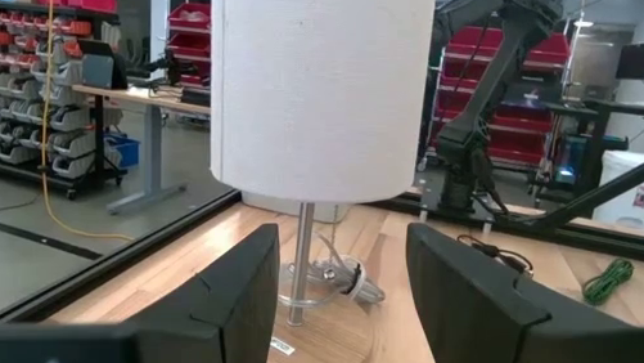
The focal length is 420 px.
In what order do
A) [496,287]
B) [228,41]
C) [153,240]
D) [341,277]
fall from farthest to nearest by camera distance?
[153,240]
[341,277]
[228,41]
[496,287]

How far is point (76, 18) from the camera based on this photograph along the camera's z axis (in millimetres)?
2582

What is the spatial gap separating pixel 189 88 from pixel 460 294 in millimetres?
2427

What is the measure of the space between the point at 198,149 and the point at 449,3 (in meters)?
3.939

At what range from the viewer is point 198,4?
5.026m

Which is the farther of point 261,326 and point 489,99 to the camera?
point 489,99

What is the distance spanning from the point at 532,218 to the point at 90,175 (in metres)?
3.060

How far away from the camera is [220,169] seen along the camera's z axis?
0.902 ft

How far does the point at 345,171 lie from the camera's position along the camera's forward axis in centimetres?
25.2

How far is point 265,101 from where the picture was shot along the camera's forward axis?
24.4 centimetres

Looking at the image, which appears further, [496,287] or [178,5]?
[178,5]

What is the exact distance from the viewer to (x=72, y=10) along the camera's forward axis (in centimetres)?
251.8

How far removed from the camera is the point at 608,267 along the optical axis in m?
0.601

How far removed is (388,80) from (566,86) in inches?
162.20

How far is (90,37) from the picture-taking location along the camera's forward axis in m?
2.659

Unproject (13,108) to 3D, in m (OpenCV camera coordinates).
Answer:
(-2.194, -0.516, 2.845)

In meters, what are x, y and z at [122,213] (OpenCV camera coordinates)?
(-1.300, 0.205, 2.665)

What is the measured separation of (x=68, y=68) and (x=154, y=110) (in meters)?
0.563

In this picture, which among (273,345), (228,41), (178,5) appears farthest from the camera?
(178,5)

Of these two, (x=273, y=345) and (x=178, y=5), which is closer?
(x=273, y=345)

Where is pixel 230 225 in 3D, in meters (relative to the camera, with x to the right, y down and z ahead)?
(-0.140, 0.067, 0.632)

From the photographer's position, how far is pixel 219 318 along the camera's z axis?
0.060 metres

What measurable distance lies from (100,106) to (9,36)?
87.7 centimetres
